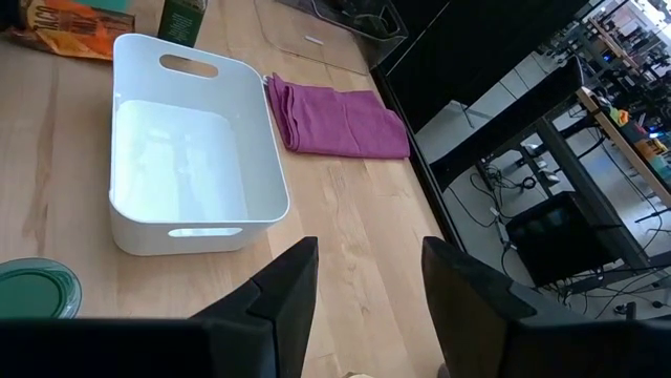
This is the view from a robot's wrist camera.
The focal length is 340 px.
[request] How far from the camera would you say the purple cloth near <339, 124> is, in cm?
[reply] about 52.2 centimeters
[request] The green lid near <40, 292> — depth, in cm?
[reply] about 16.3 centimeters
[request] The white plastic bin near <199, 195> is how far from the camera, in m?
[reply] about 0.352 meters
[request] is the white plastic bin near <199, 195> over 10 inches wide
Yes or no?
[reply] no
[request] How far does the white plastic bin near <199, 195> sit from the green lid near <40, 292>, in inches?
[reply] about 7.6 inches
